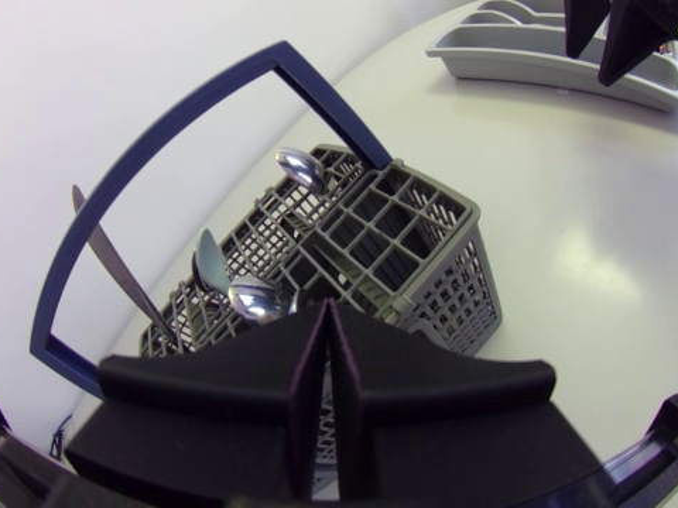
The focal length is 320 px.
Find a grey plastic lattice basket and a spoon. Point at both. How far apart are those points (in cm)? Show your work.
Grey plastic lattice basket: pixel (396, 218), depth ≈ 15.0 cm
Spoon: pixel (305, 170), depth ≈ 18.2 cm
Gap in the image plane ≈ 5.4 cm
Depth gap = 18.2 − 15.0 = 3.2 cm
Straight-line distance = √(gap in the image plane² + depth gap²) = √(5.4² + 3.2²) = 6.3 cm
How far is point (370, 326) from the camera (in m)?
0.077
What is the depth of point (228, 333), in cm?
15.9
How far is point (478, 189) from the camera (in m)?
0.275
